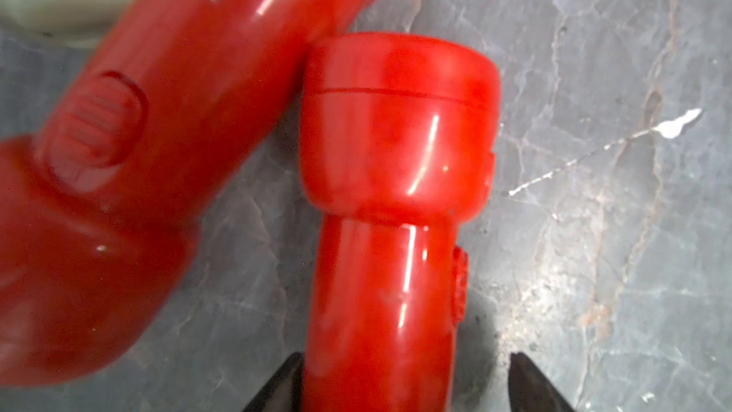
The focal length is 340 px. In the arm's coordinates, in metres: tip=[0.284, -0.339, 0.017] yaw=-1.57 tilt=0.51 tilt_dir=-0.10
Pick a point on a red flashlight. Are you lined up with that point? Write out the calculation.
Red flashlight: at (361, 411)
Spot straight below the gripper: (410, 364)
Gap right in the image ≈ -0.012 m
Gap up in the image ≈ 0.004 m
Image right, in the arm's axes = (cos(yaw), sin(yaw)) = (cos(-1.57), sin(-1.57)) = (0.001, -1.000)
Image up, in the arm's axes = (-sin(yaw), cos(yaw)) = (1.000, 0.001)
Move = gap right * image right + gap up * image up = -0.012 * (0.001, -1.000) + 0.004 * (1.000, 0.001) = (0.004, 0.012) m
Target = tip + move = (0.284, -0.339) + (0.004, 0.012) = (0.288, -0.327) m
Length of the move = sqrt(0.004^2 + 0.012^2) = 0.013 m
Lined up (within 0.02 m)? 0.013 < 0.02, so yes
